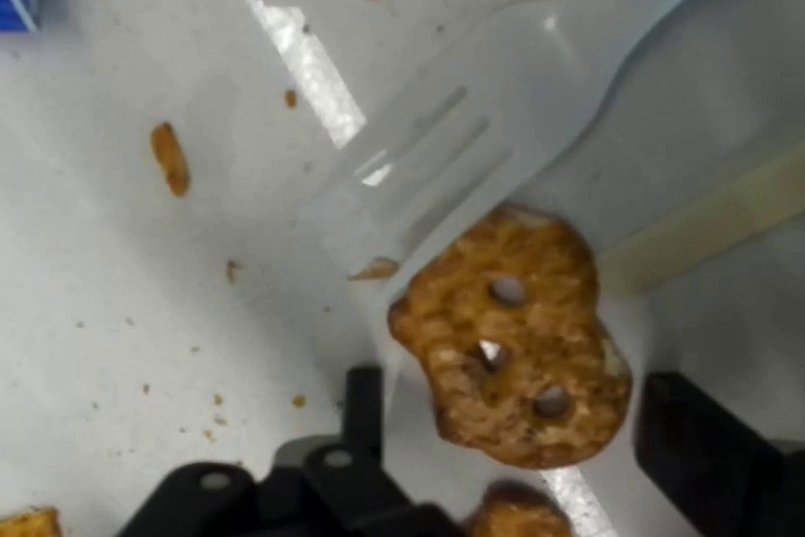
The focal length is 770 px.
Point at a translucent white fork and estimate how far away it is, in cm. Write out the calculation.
Position in the image: (496, 108)
Endpoints: (469, 32), (568, 146)
Size in the image = √((568 - 469)² + (146 - 32)²) = 151 px
True size ≈ 2.7 cm
Distance = focal length · true size / size in the image = 770 · 2.7 / 151 = 13.8 cm
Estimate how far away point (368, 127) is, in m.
0.145
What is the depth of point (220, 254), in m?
0.157
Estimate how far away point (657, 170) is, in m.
0.144
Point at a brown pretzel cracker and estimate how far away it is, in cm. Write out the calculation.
Position in the image: (528, 391)
Endpoints: (431, 386), (595, 308)
Size in the image = √((595 - 431)² + (386 - 308)²) = 182 px
True size ≈ 3.7 cm
Distance = focal length · true size / size in the image = 770 · 3.7 / 182 = 15.7 cm
